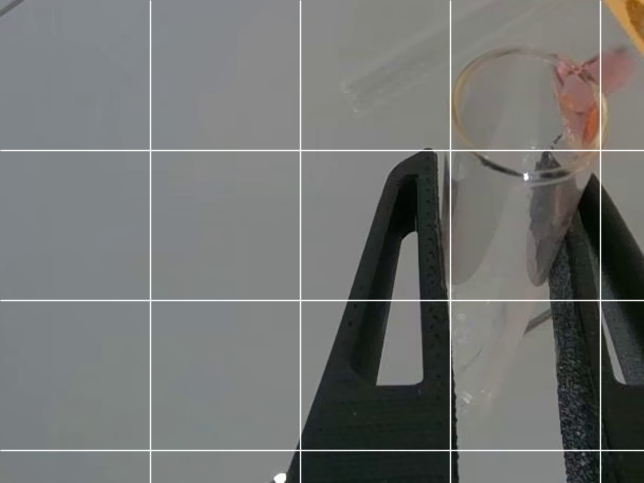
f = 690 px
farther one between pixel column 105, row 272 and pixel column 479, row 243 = Pixel column 105, row 272.
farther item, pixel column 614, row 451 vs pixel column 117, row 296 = Pixel column 117, row 296.
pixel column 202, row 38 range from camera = 0.489 m.
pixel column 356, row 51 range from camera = 0.456 m.
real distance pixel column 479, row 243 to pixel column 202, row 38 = 0.420 m.
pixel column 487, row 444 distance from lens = 0.419 m.
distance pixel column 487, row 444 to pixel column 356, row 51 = 0.268 m.
